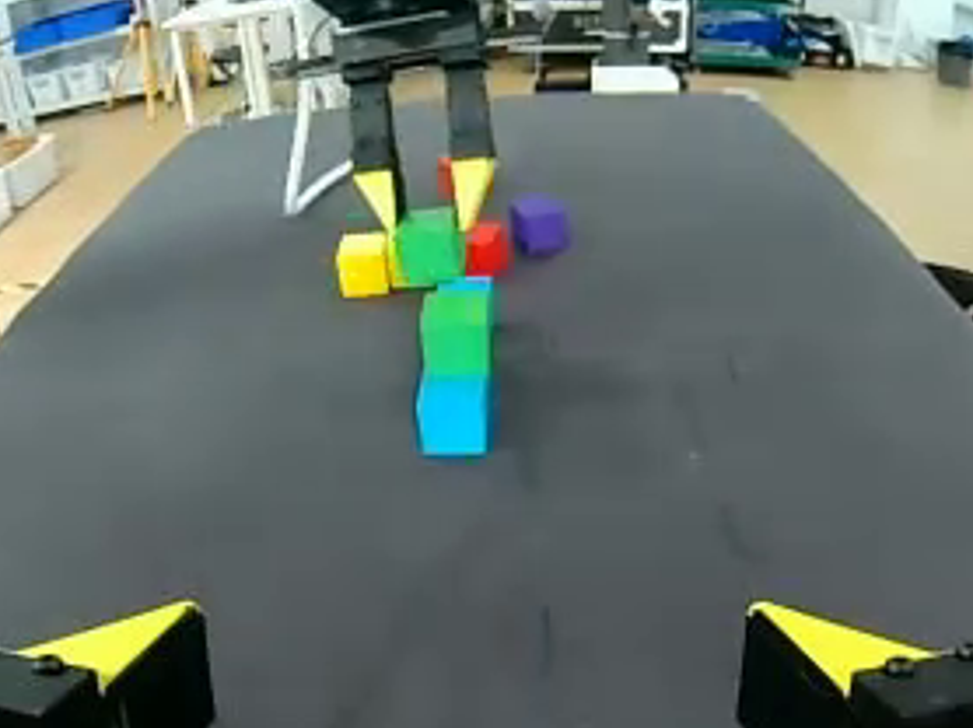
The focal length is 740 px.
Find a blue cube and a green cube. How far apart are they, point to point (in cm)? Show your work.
Blue cube: pixel (453, 400), depth ≈ 33.7 cm
Green cube: pixel (460, 313), depth ≈ 34.3 cm
Offset across the image ≈ 4.0 cm
Depth offset = 34.3 − 33.7 = 0.6 cm
Total distance = √(offset across the image² + depth offset²) = √(4.0² + 0.6²) = 4.0 cm
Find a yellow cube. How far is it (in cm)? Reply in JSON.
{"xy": [365, 278], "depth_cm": 46.9}
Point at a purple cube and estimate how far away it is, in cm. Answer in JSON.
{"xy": [537, 222], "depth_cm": 49.7}
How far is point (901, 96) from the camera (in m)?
3.541
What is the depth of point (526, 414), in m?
0.372
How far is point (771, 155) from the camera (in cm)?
66.3
